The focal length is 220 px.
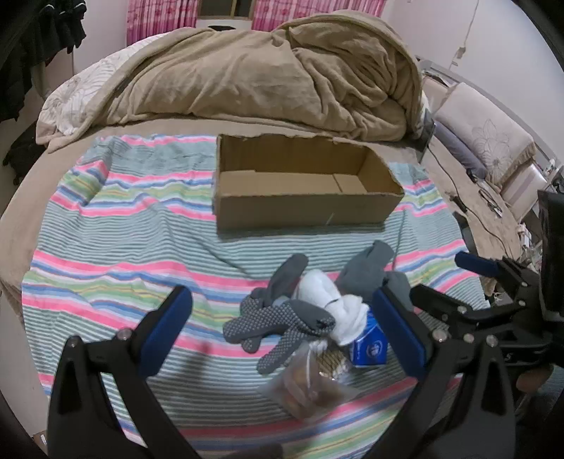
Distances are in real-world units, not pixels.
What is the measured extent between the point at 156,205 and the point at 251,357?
8.22 inches

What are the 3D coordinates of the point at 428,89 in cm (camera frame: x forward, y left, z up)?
(119.5, -123.0, 115.5)

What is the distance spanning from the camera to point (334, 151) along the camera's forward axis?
1.089ft

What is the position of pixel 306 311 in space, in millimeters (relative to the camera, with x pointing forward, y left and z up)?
(195, -25, -79)

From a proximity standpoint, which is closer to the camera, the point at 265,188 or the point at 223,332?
the point at 223,332

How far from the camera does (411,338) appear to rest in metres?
0.067

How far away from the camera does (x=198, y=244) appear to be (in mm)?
236

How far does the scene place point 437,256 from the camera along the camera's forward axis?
1.000ft

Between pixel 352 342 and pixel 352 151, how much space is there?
29.0 centimetres

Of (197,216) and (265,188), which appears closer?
(197,216)

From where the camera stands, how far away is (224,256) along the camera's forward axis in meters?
0.238

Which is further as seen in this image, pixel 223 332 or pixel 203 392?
pixel 223 332

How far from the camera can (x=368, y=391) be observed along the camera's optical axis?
0.616ft

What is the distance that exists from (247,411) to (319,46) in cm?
76.1

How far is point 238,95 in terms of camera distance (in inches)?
17.32

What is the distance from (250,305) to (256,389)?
0.091 metres

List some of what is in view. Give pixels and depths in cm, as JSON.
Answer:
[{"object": "open cardboard box", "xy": [303, 208], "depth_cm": 24.7}, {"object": "heaped tan blanket", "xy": [275, 74], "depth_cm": 43.1}, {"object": "striped cloth", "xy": [123, 247], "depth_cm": 21.4}, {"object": "white sock", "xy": [338, 307], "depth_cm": 20.0}, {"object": "blue tissue pack", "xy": [368, 348], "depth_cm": 19.4}]

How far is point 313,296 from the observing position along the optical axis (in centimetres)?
22.0
